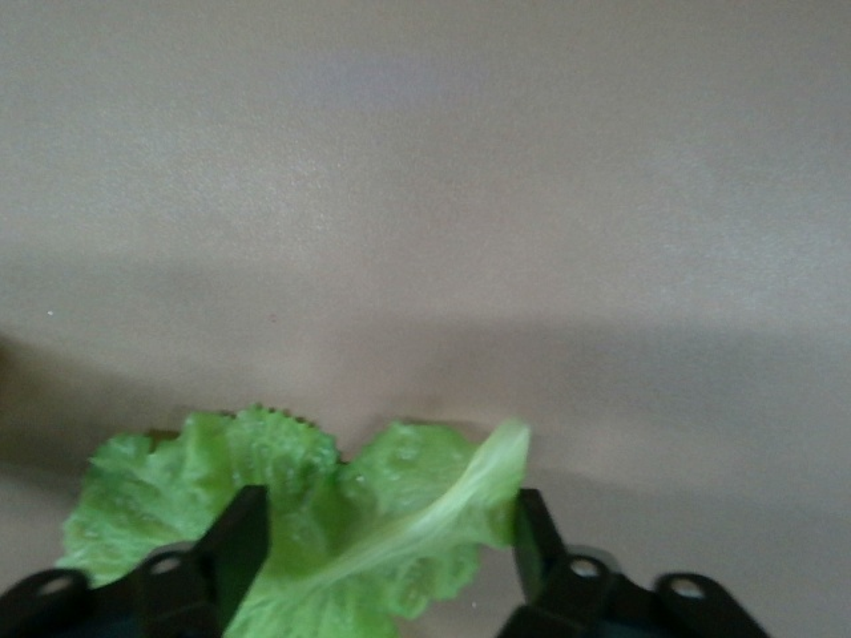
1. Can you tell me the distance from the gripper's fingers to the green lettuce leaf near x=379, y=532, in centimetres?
1.7 cm
